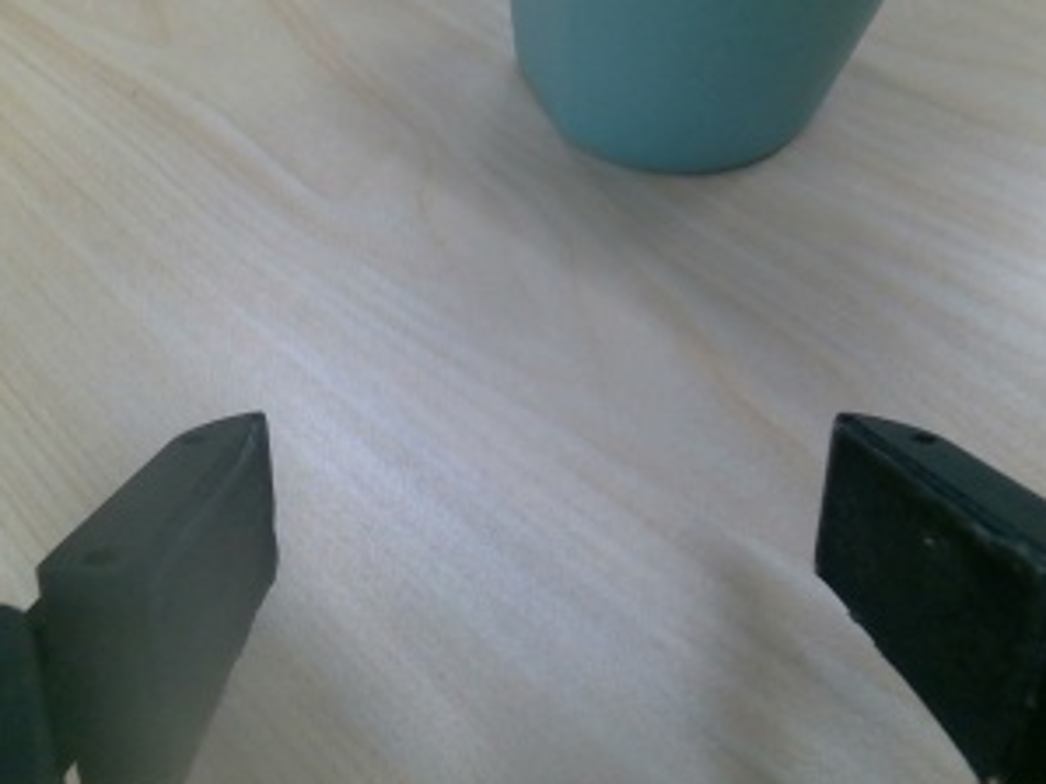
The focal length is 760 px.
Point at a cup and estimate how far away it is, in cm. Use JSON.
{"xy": [680, 78], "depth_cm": 14.1}
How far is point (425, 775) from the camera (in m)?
0.108
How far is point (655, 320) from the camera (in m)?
0.146
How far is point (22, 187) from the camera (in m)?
0.167
